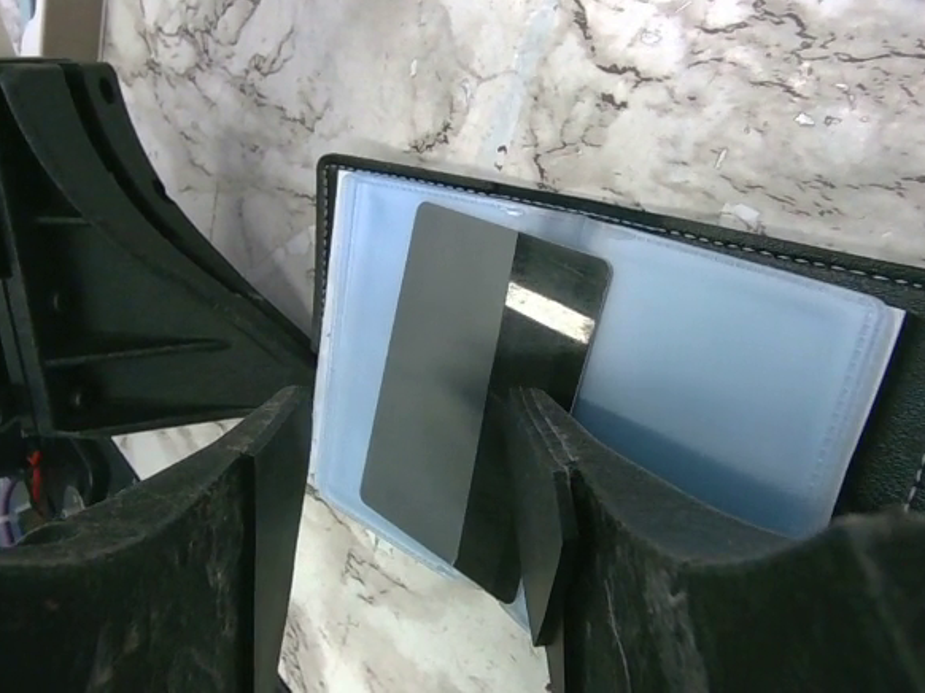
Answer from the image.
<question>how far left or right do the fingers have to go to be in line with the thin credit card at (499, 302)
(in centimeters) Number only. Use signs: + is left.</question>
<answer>-2.0</answer>
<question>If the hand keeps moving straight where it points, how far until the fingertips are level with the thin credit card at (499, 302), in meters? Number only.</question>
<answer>0.021</answer>
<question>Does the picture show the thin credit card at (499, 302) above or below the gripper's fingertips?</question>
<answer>above</answer>
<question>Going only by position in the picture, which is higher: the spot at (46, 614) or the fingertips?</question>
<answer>the fingertips</answer>
